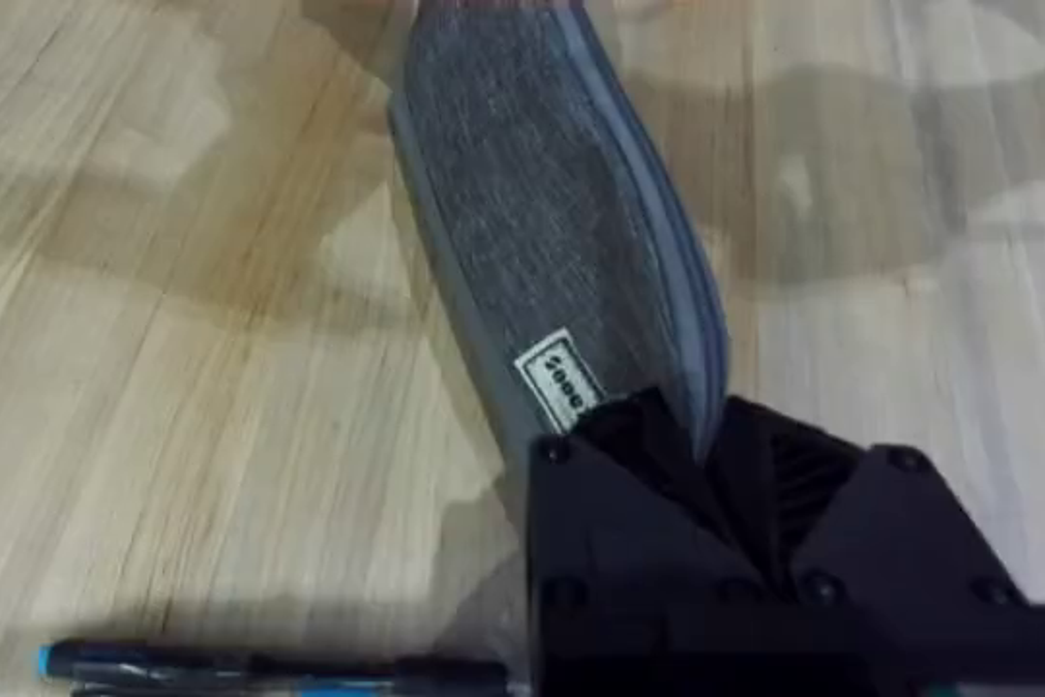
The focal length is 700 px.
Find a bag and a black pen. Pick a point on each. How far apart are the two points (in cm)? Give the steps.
Bag: pixel (558, 252), depth ~ 21.7 cm
Black pen: pixel (268, 666), depth ~ 20.1 cm
Offset across the image ~ 14.7 cm
Depth offset = 21.7 - 20.1 = 1.6 cm
Straight-line distance = sqrt(offset across the image**2 + depth offset**2) = sqrt(14.7**2 + 1.6**2) = 14.8 cm
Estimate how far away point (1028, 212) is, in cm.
36.4
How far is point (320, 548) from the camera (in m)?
0.23
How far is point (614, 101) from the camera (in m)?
0.21
